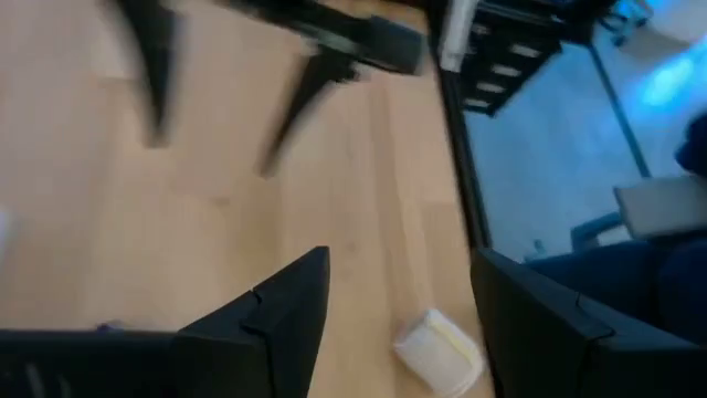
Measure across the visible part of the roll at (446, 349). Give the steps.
Actual size ≈ 5.3 cm
Endpoints: (420, 378), (463, 332)
Apparent size = √((463 − 420)² + (378 − 332)²) = 63 px
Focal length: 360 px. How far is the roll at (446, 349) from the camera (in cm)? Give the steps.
Depth = focal length × actual size ÷ apparent size = 360 × 5.3 ÷ 63 = 30.3 cm
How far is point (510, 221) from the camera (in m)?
1.444
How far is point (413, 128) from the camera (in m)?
0.412
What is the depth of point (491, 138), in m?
1.617
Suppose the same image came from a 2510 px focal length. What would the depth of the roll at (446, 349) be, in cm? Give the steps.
Depth = focal length × actual size ÷ apparent size = 2510 × 5.3 ÷ 63 = 211.2 cm
